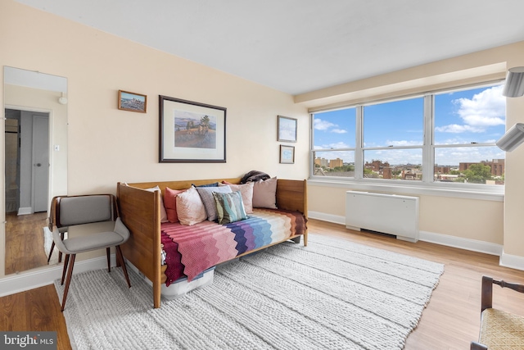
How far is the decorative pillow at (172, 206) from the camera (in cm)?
265.0
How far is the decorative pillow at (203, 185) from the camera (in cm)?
322.7
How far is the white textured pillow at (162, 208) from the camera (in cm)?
264.9
